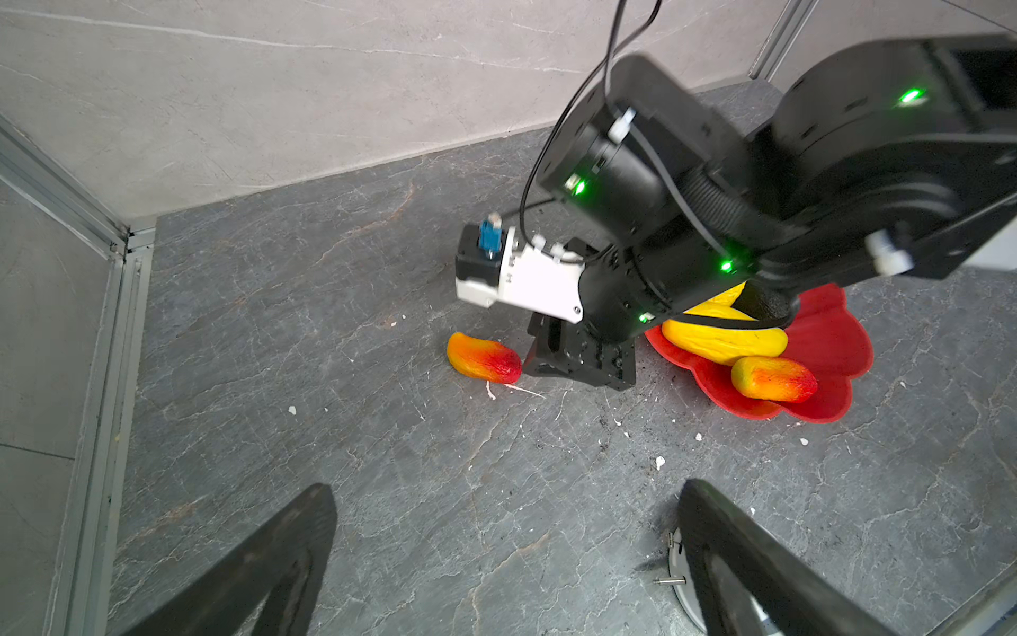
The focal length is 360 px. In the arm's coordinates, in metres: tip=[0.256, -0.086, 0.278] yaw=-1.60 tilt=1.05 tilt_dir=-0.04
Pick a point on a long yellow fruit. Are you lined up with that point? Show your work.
Long yellow fruit: at (722, 345)
Where the gripper would land, going straight down: (501, 545)
Gap right in the picture ≈ 0.238 m
Gap up in the picture ≈ 0.166 m
Picture right, in the arm's axes = (cos(yaw), sin(yaw)) = (cos(-1.60), sin(-1.60)) = (-0.029, -1.000)
Picture up, in the arm's axes = (-sin(yaw), cos(yaw)) = (1.000, -0.029)
Move = gap right × picture right + gap up × picture up = 0.238 × (-0.029, -1.000) + 0.166 × (1.000, -0.029) = (0.159, -0.243) m
Goal = tip + move = (0.256, -0.086) + (0.159, -0.243) = (0.415, -0.329) m
Distance to move = √(0.159² + (-0.243)²) = 0.290 m
Lined up (within 0.02 m)? 0.290 ≥ 0.02, so no
